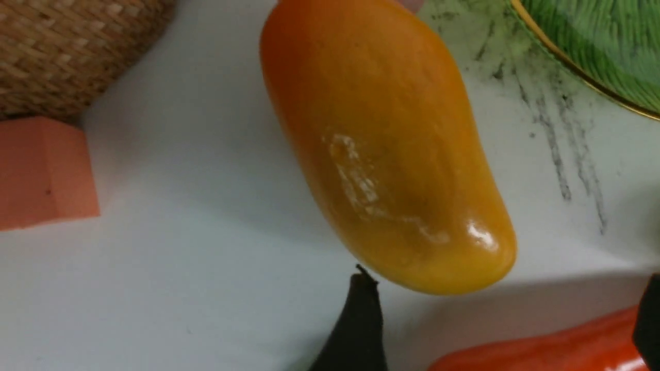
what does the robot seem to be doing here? Handling objects on a tabletop
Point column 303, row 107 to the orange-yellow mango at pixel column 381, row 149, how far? 2.7 cm
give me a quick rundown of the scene A glossy orange-yellow mango-shaped object is in the middle of the view over a white surface. Around it are a woven item and a salmon-colored block on the left, a green gold-rimmed dish at top right, and a shiny red object at bottom right. Dark gripper-like parts poke in along the bottom and right edges.
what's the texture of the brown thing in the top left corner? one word Woven
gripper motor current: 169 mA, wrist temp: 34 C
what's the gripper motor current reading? The gripper motor current is 169 mA.
